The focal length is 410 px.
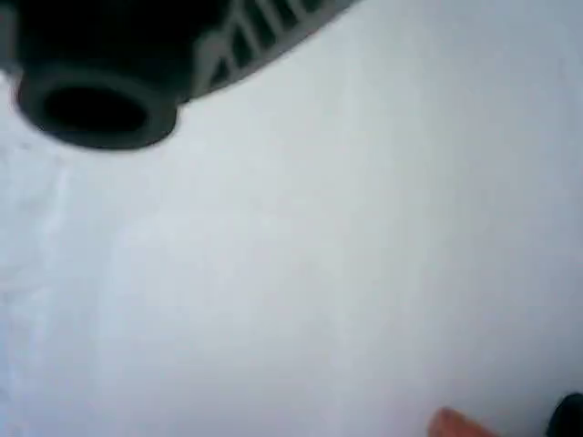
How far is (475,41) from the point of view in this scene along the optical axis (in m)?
0.193

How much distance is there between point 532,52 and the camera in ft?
0.635

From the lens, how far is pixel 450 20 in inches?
7.53

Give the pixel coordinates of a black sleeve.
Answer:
[96,106]
